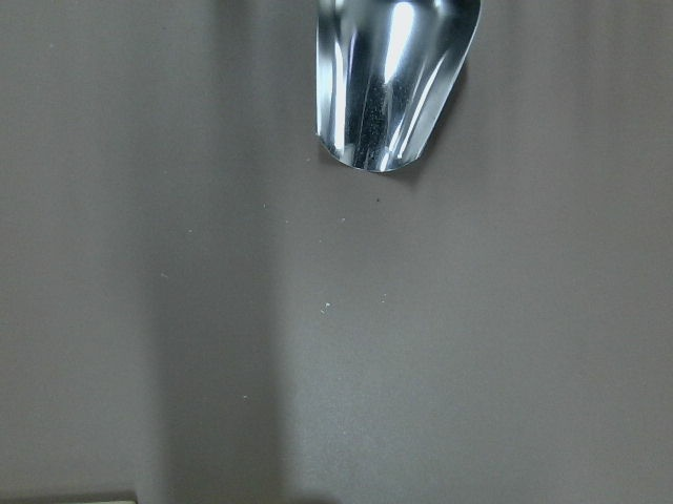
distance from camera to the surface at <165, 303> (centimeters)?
34.0
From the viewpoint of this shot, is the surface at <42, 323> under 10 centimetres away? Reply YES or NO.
NO
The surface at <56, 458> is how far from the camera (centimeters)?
34.7
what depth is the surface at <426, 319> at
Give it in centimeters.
33.9
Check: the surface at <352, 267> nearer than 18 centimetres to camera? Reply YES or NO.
NO
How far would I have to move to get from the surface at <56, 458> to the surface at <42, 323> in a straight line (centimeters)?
9.8
